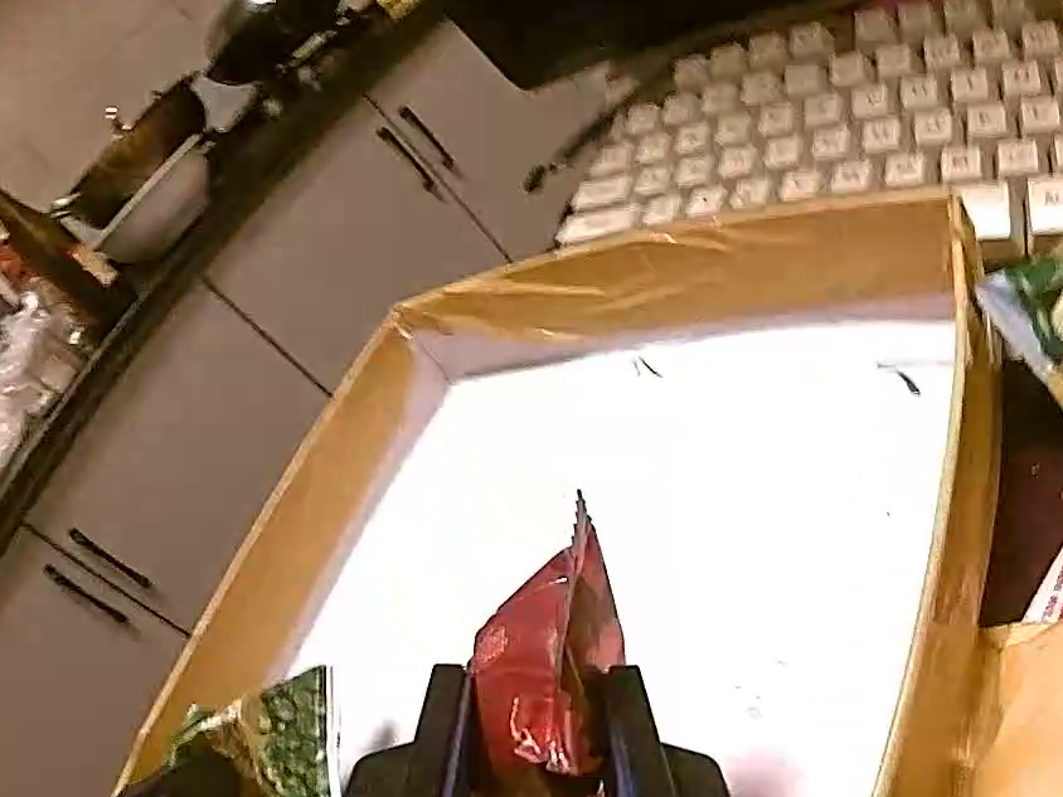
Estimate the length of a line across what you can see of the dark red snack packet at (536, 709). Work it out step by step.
Actual size ~ 1.7 cm
Edge pixels: (475, 700), (591, 719)
Size in pixels = sqrt((591 - 475)**2 + (719 - 700)**2) = 118 px
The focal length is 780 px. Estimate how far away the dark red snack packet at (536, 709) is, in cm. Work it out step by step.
Distance from the camera = focal length * actual size / size in pixels = 780 * 1.7 / 118 = 11.2 cm
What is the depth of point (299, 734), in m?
0.198
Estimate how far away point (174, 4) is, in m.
1.227
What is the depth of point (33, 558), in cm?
78.3
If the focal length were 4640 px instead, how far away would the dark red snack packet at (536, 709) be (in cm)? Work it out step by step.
Distance from the camera = focal length * actual size / size in pixels = 4640 * 1.7 / 118 = 66.8 cm
